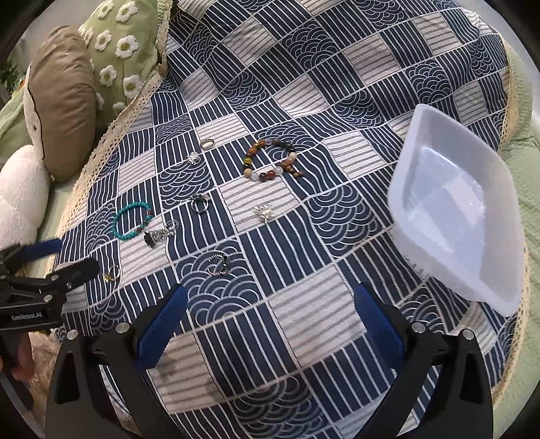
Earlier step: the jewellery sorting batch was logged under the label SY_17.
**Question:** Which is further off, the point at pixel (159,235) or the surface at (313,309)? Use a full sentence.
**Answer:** From the camera's viewpoint, the farther of the point at pixel (159,235) and the surface at (313,309) is the point at pixel (159,235).

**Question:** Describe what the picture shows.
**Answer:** Several small pieces of jewellery, including rings and bracelets, are spread on a dark blue and cream patterned cloth beside an empty white plastic tray, with black gripper fingers at the edge of the view.

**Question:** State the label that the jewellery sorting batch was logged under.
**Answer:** The batch was logged under the label SY_17.

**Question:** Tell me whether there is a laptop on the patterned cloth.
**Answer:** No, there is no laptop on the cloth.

